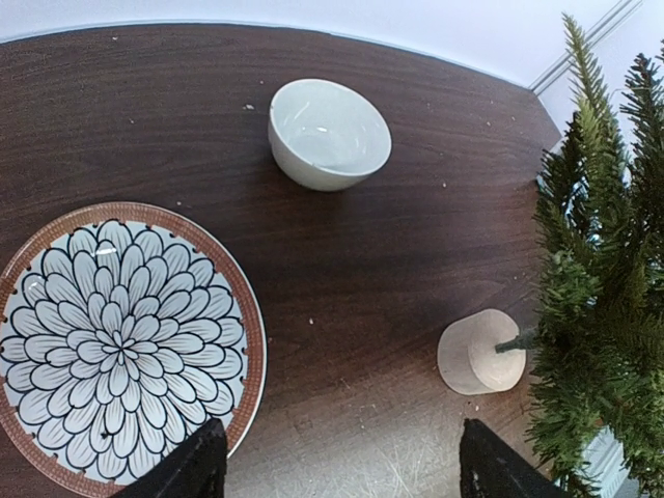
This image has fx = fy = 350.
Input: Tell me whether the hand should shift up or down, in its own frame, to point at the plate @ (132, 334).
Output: down
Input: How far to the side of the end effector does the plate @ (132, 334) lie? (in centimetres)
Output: 15.2 cm to the left
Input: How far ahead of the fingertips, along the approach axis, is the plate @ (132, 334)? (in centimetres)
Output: approximately 11.0 cm
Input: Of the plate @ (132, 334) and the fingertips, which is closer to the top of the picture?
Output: the plate @ (132, 334)
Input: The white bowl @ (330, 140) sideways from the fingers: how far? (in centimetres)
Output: 1.5 cm to the left
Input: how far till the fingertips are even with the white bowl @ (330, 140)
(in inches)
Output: approximately 11.9 in
